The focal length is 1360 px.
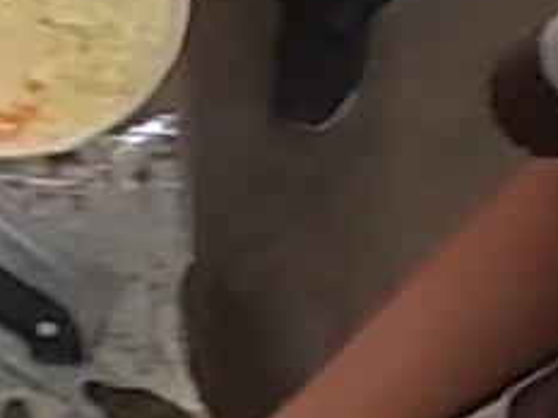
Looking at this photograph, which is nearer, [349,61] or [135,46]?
[135,46]

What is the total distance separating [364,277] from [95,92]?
111.4 cm

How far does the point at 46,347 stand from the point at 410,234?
1197mm

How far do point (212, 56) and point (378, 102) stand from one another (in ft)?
0.781

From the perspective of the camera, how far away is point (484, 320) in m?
0.547

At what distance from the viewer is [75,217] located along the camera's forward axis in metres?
0.722

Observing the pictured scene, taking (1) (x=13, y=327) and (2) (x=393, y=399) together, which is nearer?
(2) (x=393, y=399)

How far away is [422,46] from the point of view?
1826 mm

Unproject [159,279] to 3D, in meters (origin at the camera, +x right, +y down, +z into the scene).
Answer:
(-0.063, 0.038, 0.725)

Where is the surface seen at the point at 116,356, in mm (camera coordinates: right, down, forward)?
(-83, 76, 697)

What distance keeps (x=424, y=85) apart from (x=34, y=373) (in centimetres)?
118.0

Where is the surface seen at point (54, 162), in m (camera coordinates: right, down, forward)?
(-0.120, -0.025, 0.721)

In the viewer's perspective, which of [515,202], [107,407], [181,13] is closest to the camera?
[515,202]

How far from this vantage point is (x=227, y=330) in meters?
1.722

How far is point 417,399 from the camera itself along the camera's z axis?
0.549m

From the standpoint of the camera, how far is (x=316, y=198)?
1.744 metres

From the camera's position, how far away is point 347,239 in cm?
178.2

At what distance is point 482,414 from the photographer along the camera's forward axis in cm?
53.2

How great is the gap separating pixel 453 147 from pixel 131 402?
1.210 metres

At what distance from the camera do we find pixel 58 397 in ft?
2.265

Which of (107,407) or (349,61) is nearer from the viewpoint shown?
(107,407)

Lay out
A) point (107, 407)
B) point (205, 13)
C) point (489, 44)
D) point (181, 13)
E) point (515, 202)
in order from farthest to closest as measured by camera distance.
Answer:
point (489, 44), point (205, 13), point (181, 13), point (107, 407), point (515, 202)

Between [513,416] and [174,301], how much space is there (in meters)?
0.250
